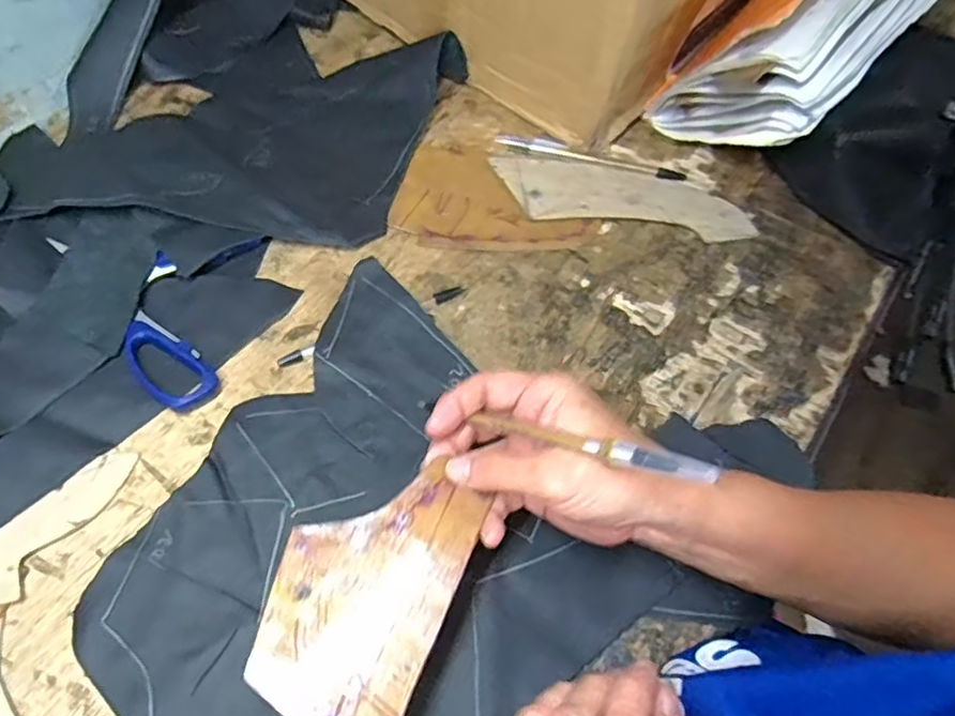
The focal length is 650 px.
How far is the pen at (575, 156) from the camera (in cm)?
51.4
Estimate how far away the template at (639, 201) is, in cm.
49.7
